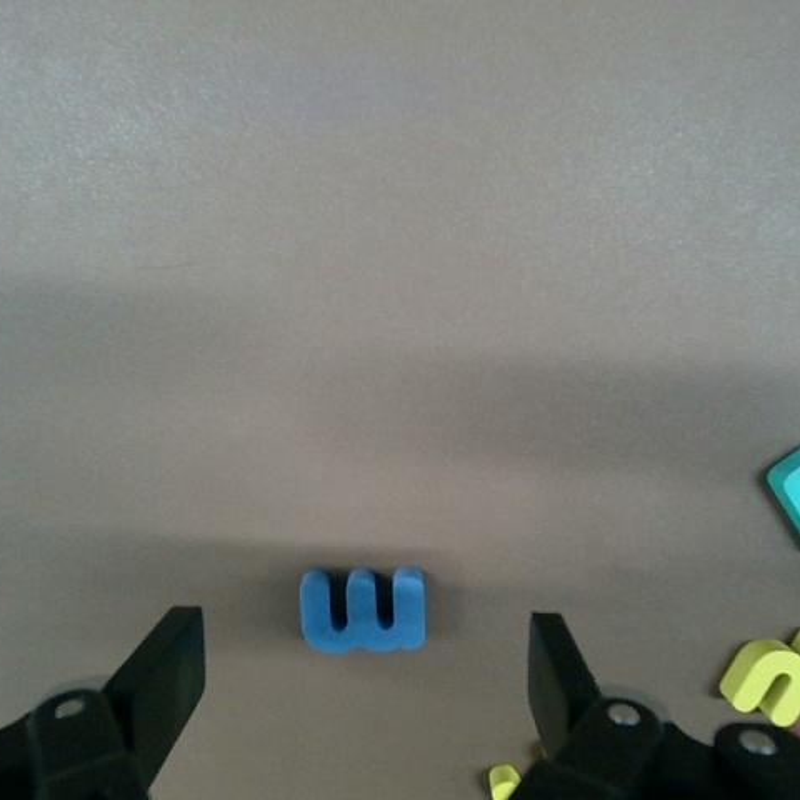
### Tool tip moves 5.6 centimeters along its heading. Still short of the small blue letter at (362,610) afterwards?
No.

